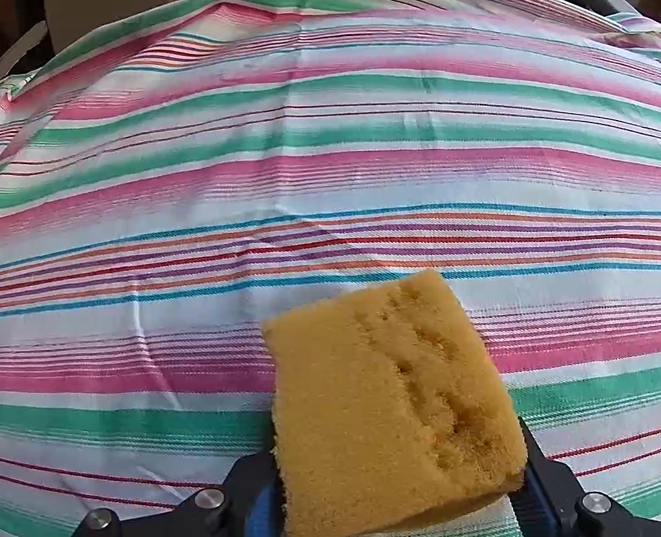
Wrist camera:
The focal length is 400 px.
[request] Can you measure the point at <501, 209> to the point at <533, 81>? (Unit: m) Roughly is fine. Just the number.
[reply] 0.12
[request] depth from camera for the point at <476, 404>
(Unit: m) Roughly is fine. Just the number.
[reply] 0.09
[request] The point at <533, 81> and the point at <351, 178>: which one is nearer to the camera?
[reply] point at <351, 178>
